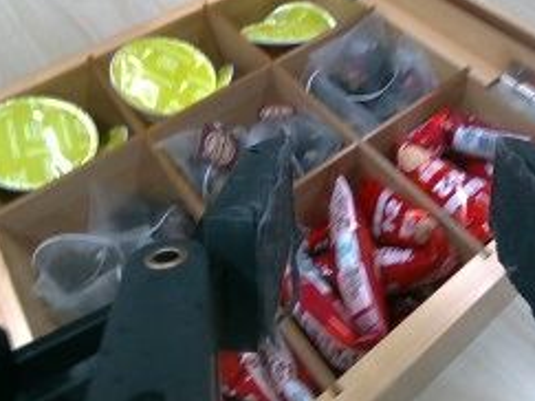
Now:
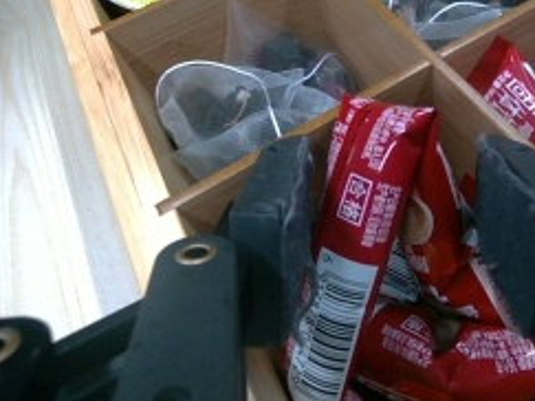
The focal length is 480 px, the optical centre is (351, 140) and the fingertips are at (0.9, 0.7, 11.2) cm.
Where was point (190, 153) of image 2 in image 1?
[59, 306]
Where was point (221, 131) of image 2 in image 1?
[84, 286]
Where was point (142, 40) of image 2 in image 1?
[21, 219]
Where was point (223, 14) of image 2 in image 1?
[86, 191]
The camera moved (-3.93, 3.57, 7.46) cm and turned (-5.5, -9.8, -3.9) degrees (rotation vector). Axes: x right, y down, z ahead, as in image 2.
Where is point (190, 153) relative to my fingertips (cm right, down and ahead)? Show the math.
Match in image 1: (59, 306)
Lens distortion: small
With the camera's turn undone = (59, 306) rotated by (5.5, 9.8, 3.9) degrees = (160, 229)
Shift in y = 229 - 153 = 76 px
Pixels from centre = 229 - 140 = 89 px
Depth = (focal length * move down - pixels from centre * move ahead) / shift = (480 * 3.57 - 89 * 7.46) / 76 = (1713.6 - 663.94) / 76 = 1049.66 / 76 = 13.8 cm
Right of the camera = (x - centre x) * depth / focal length = (190 - 351) * 13.8 / 480 = -4.6 cm
Down from the camera = (y - centre y) * depth / focal length = (153 - 140) * 13.8 / 480 = 0.4 cm
Offset = (right, down, depth) - fingertips = (-4.6, 0.4, 13.8) - (0.9, 0.7, 11.2) = (-5.5, -0.3, 2.6) cm
If I closed now, would that point be between the fingertips? no
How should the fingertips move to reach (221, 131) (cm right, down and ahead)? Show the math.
Match in image 1: (84, 286)
Lens distortion: small
With the camera's turn undone = (84, 286) rotated by (5.5, 9.8, 3.9) degrees = (181, 214)
Shift in y = 214 - 131 = 83 px
Pixels from centre = 214 - 140 = 74 px
Depth = (focal length * move down - pixels from centre * move ahead) / shift = (480 * 3.57 - 74 * 7.46) / 83 = (1713.6 - 552.04) / 83 = 1161.56 / 83 = 14.0 cm
Right of the camera = (x - centre x) * depth / focal length = (221 - 351) * 14.0 / 480 = -3.8 cm
Down from the camera = (y - centre y) * depth / focal length = (131 - 140) * 14.0 / 480 = -0.3 cm
Offset = (right, down, depth) - fingertips = (-3.8, -0.3, 14.0) - (0.9, 0.7, 11.2) = (-4.7, -1.0, 2.8) cm
If I closed now, would that point be between the fingertips? no
